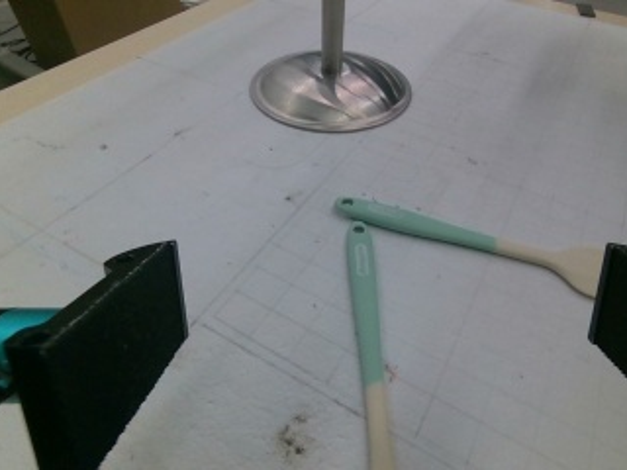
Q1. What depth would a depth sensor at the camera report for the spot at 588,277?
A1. 244 mm

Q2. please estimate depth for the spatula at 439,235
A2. 265 mm

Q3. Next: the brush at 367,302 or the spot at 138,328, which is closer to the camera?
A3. the spot at 138,328

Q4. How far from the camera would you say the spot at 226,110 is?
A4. 371 mm

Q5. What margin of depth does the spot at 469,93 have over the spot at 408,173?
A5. 79 mm

